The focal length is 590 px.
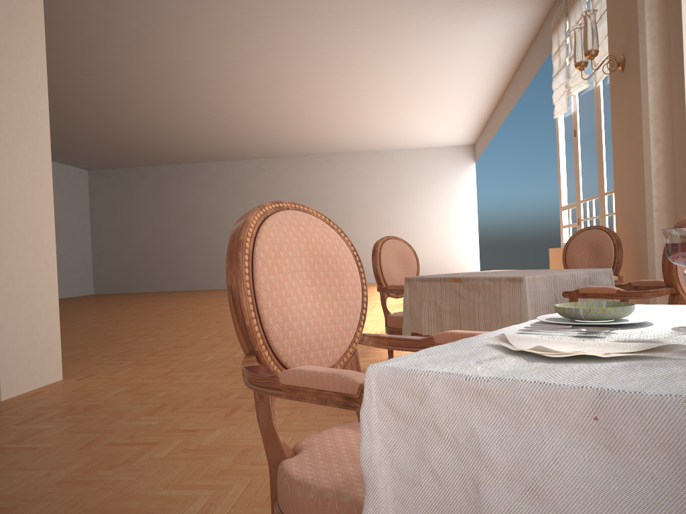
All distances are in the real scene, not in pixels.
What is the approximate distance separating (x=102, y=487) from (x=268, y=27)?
284 inches

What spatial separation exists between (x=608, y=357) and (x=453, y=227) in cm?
1748

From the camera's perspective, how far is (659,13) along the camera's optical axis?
3452 millimetres

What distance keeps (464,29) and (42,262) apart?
265 inches

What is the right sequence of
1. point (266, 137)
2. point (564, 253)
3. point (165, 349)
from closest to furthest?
1. point (564, 253)
2. point (165, 349)
3. point (266, 137)

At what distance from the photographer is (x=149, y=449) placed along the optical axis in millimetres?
2599

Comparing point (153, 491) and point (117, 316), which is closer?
point (153, 491)

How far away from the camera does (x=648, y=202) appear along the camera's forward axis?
3493 mm

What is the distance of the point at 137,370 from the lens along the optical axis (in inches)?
181

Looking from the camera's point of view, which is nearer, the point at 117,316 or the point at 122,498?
the point at 122,498

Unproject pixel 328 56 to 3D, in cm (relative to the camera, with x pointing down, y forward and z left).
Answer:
(-329, 941, 23)

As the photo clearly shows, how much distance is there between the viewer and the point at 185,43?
859 cm

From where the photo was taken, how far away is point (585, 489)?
0.50 metres

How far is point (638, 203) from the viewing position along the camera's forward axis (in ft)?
11.9

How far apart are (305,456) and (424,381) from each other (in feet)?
1.87

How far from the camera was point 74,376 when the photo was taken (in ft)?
14.7

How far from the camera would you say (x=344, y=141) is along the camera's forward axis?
643 inches

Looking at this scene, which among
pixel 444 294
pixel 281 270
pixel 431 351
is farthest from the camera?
pixel 444 294

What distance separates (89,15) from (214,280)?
466 inches

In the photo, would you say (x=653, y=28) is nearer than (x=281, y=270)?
No

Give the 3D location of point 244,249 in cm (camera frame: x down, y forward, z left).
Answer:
(-3, 115, 19)

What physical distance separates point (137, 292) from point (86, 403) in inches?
639

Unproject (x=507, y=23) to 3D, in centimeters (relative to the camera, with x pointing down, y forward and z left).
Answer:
(-340, 839, -232)
